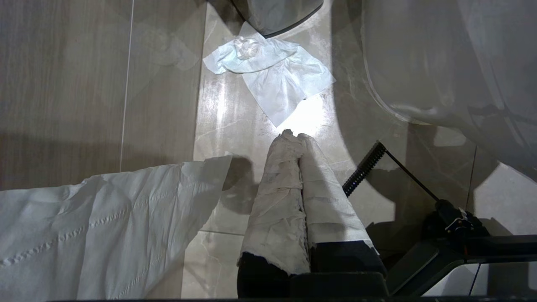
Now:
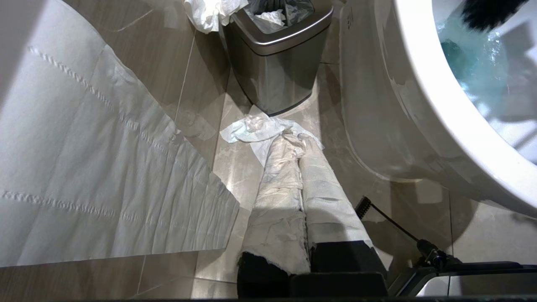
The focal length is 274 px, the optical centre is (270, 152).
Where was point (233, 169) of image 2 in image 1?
[223, 108]
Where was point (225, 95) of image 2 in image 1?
[206, 7]
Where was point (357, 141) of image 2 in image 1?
[378, 73]
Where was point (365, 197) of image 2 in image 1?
[379, 143]
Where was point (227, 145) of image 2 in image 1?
[214, 77]
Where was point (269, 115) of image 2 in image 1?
[266, 37]
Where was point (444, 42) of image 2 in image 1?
out of view
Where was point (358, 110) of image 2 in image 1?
[387, 33]
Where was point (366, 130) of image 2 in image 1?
[394, 62]
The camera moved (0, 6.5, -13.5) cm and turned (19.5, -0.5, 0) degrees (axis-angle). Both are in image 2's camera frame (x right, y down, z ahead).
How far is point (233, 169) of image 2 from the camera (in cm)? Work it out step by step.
Same point in image 1: (223, 108)
Lens distortion: small
Corrected for the turn = (223, 108) rotated by (-19.5, 0.5, 0) degrees = (225, 202)
Disparity in y = 202 - 169 = 33 px
Pixels from centre = 202 - 152 = 50 px
Depth = (focal length * move down - pixels from centre * move ahead) / disparity = (274 * 6.5 - 50 * (-13.5)) / 33 = (1781 - (-675)) / 33 = 2456 / 33 = 74.4 cm
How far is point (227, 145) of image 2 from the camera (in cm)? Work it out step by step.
Same point in image 1: (214, 77)
Lens distortion: small
Corrected for the turn = (214, 77) rotated by (-19.5, 0.5, 0) degrees = (218, 172)
Disparity in y = 172 - 145 = 27 px
Pixels from centre = 172 - 152 = 20 px
Depth = (focal length * move down - pixels from centre * move ahead) / disparity = (274 * 6.5 - 20 * (-13.5)) / 27 = (1781 - (-270)) / 27 = 2051 / 27 = 76.0 cm
